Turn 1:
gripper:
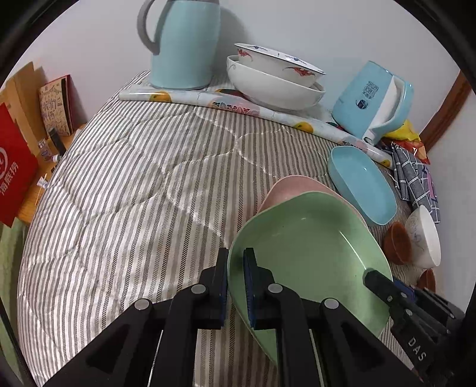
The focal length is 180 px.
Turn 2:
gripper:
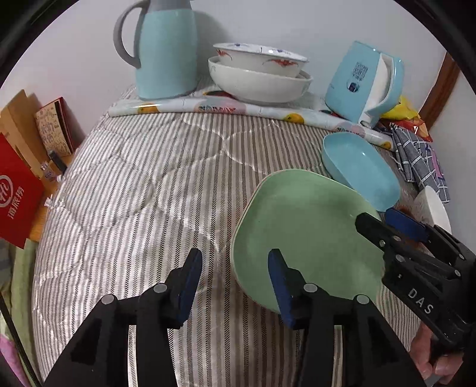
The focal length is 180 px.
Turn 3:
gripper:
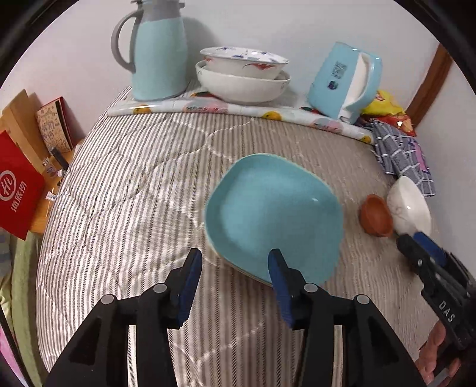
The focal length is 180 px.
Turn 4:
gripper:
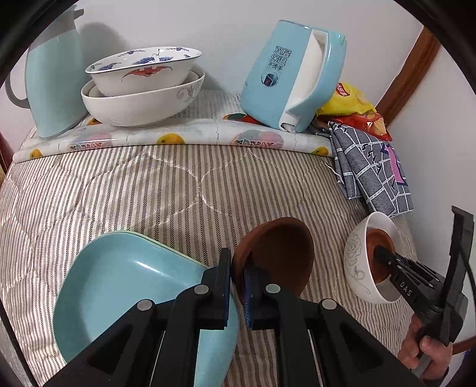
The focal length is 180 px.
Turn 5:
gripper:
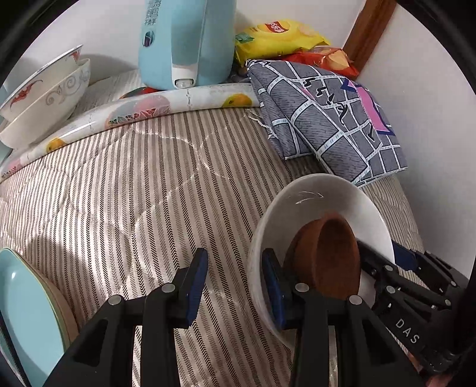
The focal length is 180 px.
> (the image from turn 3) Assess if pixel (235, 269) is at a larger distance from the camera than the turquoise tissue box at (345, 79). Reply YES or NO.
NO
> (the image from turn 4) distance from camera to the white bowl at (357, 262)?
16.0 cm
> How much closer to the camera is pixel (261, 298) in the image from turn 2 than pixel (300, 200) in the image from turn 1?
2.5 cm
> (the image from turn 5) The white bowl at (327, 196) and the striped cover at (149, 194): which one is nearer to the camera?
the white bowl
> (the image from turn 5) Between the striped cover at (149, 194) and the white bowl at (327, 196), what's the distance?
15.0 cm
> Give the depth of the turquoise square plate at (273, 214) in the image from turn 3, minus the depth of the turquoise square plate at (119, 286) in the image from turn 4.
8.3 cm
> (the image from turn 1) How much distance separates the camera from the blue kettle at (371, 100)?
25.8 cm
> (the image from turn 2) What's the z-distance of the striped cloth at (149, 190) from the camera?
19.2 cm
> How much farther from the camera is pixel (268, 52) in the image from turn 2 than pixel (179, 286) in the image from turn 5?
21.6 cm
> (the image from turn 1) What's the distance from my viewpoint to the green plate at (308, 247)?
15.7 cm
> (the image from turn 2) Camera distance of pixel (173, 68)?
23.9 cm
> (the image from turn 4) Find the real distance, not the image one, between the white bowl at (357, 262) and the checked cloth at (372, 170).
16.5 cm
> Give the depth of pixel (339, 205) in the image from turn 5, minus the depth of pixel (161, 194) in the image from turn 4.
-6.1 cm
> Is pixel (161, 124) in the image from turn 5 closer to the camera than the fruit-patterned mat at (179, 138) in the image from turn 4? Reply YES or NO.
YES
